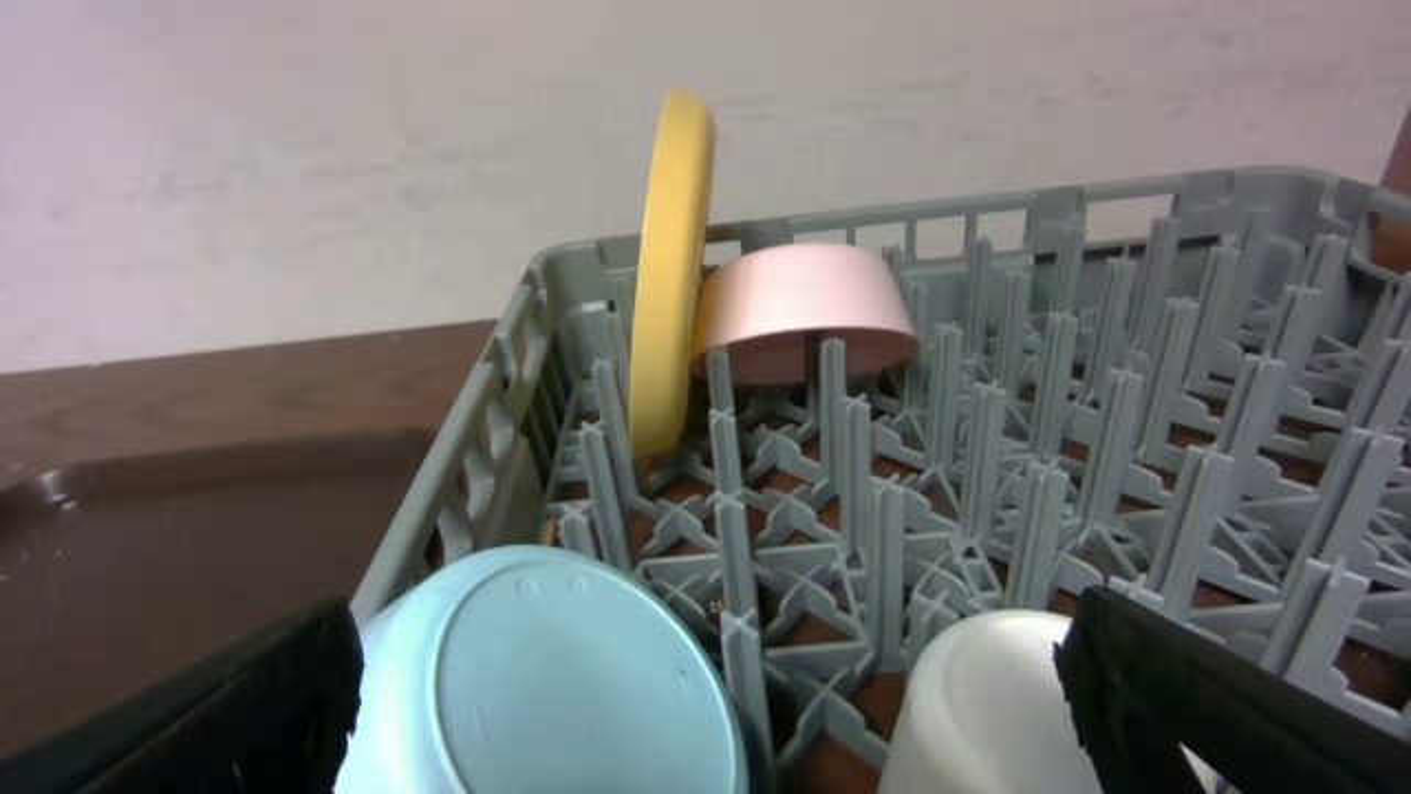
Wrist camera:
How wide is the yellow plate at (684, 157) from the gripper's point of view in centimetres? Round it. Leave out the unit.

2

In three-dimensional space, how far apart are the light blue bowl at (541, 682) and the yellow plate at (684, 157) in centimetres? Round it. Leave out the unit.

20

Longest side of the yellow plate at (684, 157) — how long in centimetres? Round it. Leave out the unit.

15

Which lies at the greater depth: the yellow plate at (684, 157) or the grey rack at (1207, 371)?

grey rack

